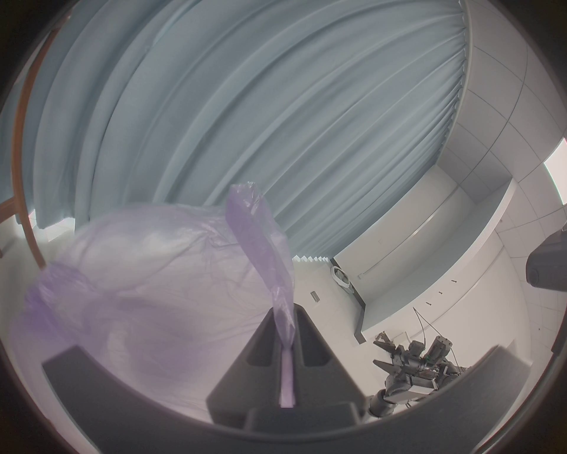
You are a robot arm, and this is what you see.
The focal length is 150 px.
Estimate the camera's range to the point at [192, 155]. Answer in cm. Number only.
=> 43
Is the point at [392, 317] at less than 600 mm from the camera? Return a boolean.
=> false
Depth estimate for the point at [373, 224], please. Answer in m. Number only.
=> 2.22
